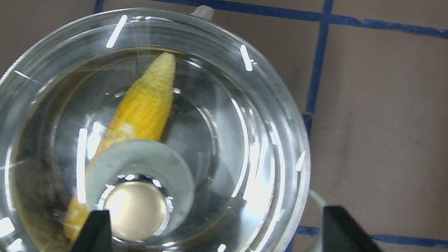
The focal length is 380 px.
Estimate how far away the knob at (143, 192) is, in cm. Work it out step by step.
True size ~ 6.3 cm
Edge pixels: (107, 151), (175, 228)
Size in pixels = sqrt((175 - 107)**2 + (228 - 151)**2) = 103 px
Distance = focal length * true size / size in pixels = 380 * 6.3 / 103 = 23.2 cm
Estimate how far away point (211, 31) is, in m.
0.278
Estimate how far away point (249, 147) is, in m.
0.344
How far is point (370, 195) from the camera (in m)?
0.429
